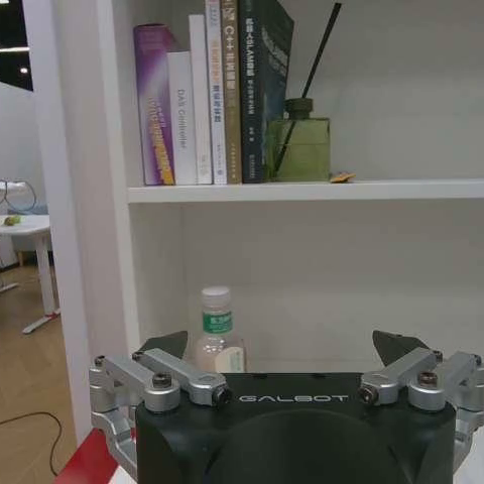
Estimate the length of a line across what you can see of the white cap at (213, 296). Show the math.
Physical span ≈ 3.8 cm
Endpoints: (202, 296), (230, 296)
Span in pixels = 230 - 202 = 28 px
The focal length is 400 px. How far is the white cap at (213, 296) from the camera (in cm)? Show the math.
Depth = focal length × physical span / span in pixels = 400 × 3.8 / 28 = 54.3 cm
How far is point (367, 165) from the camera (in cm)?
68.4
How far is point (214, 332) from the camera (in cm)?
53.6
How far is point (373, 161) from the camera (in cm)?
68.2
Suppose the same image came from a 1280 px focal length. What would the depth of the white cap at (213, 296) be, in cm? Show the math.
Depth = focal length × physical span / span in pixels = 1280 × 3.8 / 28 = 173.7 cm
